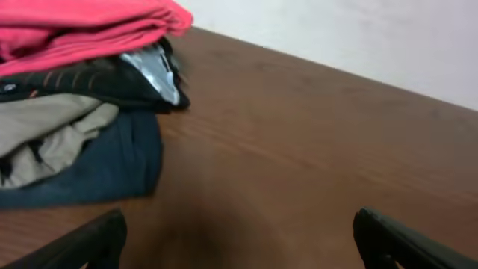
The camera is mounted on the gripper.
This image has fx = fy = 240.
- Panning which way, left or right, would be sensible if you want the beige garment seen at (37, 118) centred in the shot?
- Left.
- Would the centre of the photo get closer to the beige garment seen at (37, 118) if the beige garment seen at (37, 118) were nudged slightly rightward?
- Yes.
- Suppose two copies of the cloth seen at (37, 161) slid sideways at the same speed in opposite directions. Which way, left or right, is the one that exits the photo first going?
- Left.
